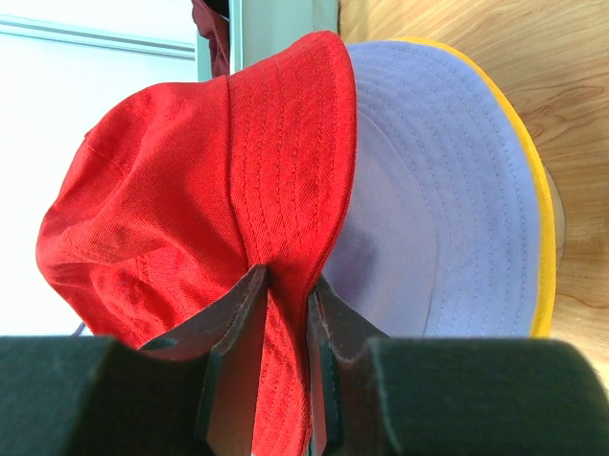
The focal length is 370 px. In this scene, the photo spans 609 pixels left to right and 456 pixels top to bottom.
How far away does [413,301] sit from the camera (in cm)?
17.9

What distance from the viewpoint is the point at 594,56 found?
8.63 inches

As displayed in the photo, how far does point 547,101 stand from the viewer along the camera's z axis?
0.244 meters

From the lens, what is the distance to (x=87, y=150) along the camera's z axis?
18.8 cm

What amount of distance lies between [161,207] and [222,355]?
110mm

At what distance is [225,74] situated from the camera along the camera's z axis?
0.500 meters

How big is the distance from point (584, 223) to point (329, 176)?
18.9cm

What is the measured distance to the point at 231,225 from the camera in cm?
15.6

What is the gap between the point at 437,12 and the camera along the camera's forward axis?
1.064 feet

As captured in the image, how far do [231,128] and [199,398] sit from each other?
4.94 inches

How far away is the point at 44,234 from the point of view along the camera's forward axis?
20.3cm

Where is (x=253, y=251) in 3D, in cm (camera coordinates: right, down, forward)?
(-2.0, 0.9, 14.9)

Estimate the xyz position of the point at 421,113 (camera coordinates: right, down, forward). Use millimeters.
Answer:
(59, -58, 188)

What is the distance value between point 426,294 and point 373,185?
0.192 ft

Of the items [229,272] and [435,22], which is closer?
[229,272]

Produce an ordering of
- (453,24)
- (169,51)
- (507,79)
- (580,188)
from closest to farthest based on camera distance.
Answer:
(580,188) < (507,79) < (453,24) < (169,51)

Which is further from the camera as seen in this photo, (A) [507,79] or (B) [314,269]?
(A) [507,79]

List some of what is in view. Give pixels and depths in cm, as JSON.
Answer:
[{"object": "lavender hat", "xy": [420, 190], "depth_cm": 18.3}, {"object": "yellow hat", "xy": [537, 190], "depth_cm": 16.9}]
